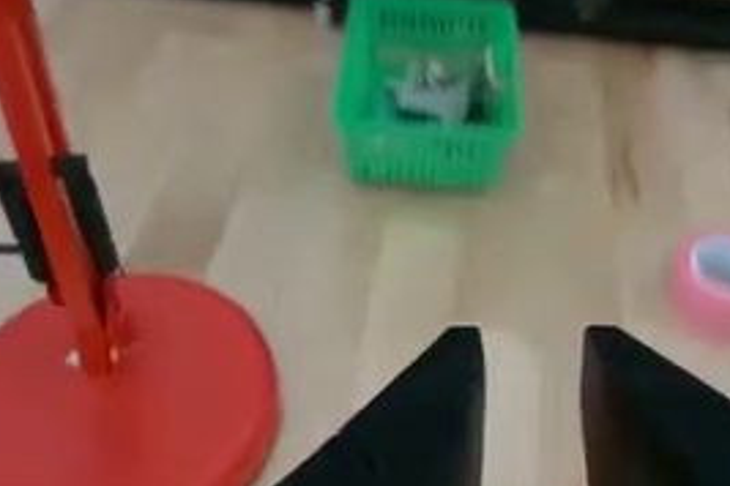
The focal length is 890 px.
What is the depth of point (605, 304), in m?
0.517
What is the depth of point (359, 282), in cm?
51.3
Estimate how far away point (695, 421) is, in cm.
7.8
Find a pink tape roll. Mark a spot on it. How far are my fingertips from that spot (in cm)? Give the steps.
Where the fingertips would meet: pixel (527, 365), depth ≈ 11.0 cm
Pink tape roll: pixel (720, 279), depth ≈ 52.4 cm
Ahead = object depth - fingertip depth = 52.4 - 11.0 = 41.4 cm
Right of the fingertips ≈ 15.3 cm
Down from the fingertips ≈ 2.2 cm
Total distance = sqrt(ahead^2 + right^2 + down^2) = sqrt(41.4^2 + 15.3^2 + 2.2^2) = 44.2 cm
